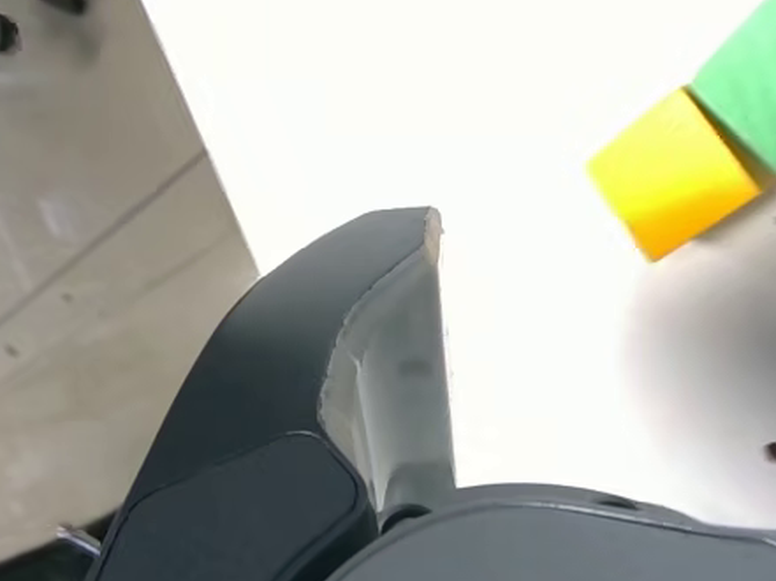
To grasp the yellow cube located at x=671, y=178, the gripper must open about 39 mm.
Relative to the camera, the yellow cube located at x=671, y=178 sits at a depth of 212 mm.
